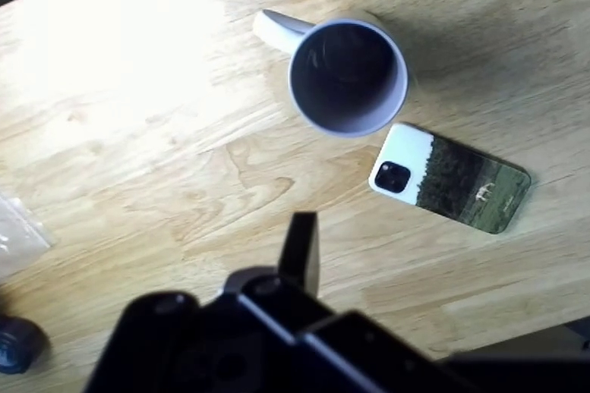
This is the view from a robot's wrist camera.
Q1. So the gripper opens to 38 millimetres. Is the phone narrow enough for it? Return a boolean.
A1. False

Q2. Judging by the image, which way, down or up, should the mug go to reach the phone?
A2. Down

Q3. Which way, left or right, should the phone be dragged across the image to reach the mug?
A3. Left

